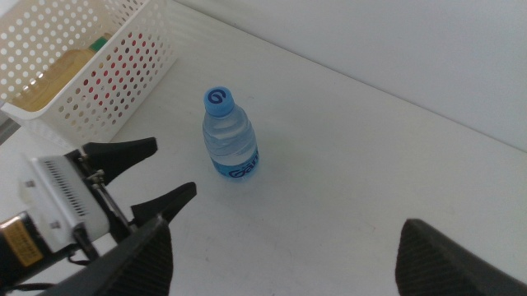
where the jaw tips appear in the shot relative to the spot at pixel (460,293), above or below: Above.
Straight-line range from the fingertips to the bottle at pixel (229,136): 332 millimetres.
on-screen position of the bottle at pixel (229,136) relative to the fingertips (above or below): Above.
